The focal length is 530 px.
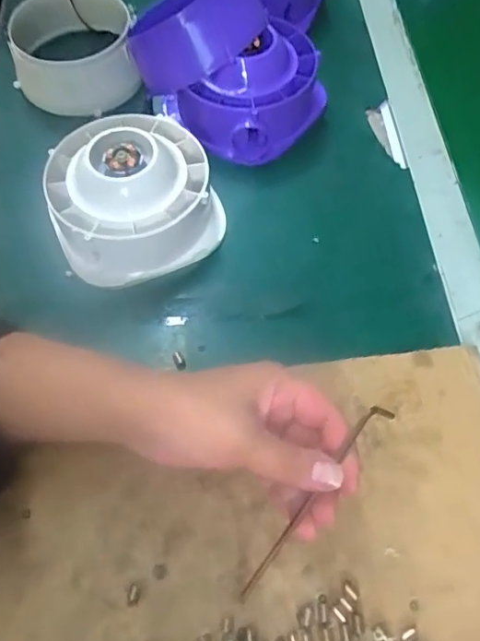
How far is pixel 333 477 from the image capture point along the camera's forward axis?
0.289 m

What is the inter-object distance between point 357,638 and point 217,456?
14.0 cm

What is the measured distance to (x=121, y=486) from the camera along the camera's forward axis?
35.0 cm

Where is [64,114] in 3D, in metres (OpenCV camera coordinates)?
(-0.176, -0.206, 0.540)

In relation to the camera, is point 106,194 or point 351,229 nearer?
point 106,194

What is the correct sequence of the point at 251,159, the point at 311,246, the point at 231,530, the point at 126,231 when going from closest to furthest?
the point at 231,530
the point at 126,231
the point at 311,246
the point at 251,159

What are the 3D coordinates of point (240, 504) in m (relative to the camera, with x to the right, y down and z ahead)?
(0.000, 0.121, 0.348)

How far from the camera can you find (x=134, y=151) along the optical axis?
0.424m

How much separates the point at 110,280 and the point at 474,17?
31.43 inches

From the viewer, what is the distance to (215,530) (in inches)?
13.41

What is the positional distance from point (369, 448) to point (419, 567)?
7.8cm

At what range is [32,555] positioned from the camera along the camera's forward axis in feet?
1.076

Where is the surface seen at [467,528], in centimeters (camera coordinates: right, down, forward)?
(14.5, 13.2, 33.9)

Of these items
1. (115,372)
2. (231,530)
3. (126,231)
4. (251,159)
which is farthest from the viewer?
(251,159)

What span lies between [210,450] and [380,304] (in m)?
0.199

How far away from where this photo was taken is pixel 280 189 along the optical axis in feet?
1.555

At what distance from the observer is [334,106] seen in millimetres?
526

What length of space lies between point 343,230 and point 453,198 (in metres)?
0.110

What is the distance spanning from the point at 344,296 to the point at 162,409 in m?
0.194

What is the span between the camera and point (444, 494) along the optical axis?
1.142 ft

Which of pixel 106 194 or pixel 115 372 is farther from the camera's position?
pixel 106 194

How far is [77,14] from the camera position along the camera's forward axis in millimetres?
579

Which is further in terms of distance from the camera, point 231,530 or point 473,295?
point 473,295
